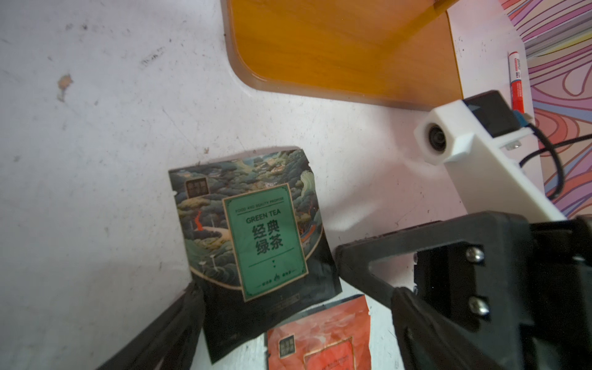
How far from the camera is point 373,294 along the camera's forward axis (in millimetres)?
113

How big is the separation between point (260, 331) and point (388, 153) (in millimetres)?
159

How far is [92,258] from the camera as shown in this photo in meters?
0.080

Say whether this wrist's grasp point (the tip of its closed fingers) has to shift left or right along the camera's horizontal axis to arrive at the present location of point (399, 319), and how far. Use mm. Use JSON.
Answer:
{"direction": "right", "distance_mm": 44}

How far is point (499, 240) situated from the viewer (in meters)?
0.094

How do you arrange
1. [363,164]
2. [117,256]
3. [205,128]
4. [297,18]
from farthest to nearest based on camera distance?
[363,164], [297,18], [205,128], [117,256]

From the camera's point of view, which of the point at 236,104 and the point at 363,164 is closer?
the point at 236,104

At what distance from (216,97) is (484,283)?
159 millimetres

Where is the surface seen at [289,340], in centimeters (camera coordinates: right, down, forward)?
(-0.5, 8.4, 11.7)

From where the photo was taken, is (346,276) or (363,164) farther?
(363,164)

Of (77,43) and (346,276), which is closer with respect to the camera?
(77,43)

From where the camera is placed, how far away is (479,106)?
131 mm

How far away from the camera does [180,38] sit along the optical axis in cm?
10.5

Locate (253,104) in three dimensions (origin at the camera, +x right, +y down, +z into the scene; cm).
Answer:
(-2.6, -4.3, 12.2)

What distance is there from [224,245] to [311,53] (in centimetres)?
12.3

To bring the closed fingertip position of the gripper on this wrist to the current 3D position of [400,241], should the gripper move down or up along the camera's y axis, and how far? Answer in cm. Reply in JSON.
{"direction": "up", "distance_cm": 2.0}

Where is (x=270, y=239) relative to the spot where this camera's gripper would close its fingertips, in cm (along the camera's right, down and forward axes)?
(-1.4, -2.1, 1.8)

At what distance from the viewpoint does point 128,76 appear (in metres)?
0.092

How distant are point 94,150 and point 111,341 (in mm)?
71

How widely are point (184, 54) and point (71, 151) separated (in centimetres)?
6.4

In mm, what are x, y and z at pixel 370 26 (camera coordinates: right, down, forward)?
(62, -123, 175)

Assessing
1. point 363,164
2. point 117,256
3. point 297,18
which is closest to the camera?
point 117,256

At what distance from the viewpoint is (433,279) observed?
133 mm

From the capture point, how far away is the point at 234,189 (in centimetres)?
10.8

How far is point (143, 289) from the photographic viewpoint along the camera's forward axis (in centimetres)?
8.7

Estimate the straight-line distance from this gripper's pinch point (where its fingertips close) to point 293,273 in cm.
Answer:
2.3

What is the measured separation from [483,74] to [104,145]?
0.499m
